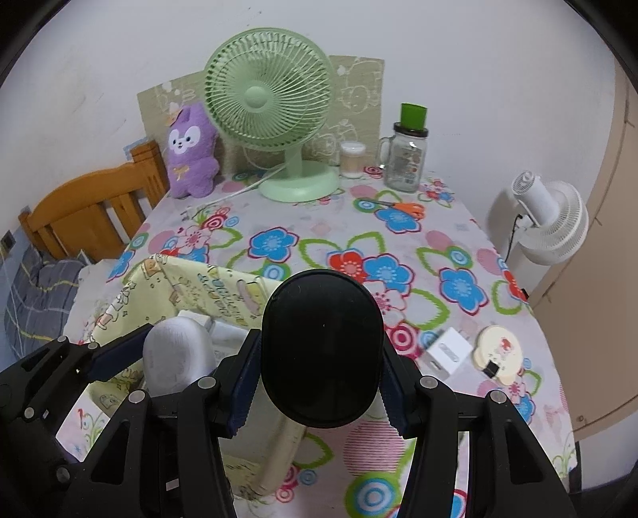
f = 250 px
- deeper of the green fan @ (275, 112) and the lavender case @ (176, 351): green fan
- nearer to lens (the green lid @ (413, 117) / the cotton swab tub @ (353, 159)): green lid
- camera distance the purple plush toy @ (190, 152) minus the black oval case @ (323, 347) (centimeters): 33
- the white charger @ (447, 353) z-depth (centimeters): 21
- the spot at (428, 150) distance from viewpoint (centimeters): 54
